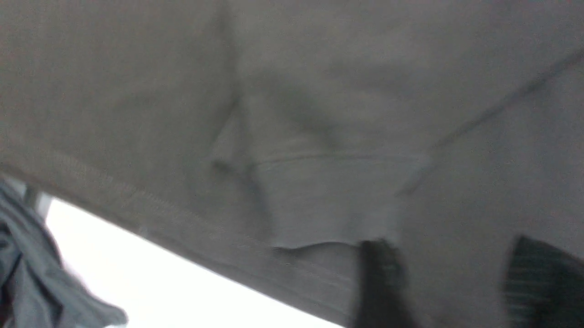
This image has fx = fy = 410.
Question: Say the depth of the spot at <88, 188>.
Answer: 0.285 m.

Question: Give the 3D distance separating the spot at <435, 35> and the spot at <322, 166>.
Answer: 0.101 m.

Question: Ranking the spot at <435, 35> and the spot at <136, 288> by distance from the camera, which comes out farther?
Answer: The spot at <136, 288>.

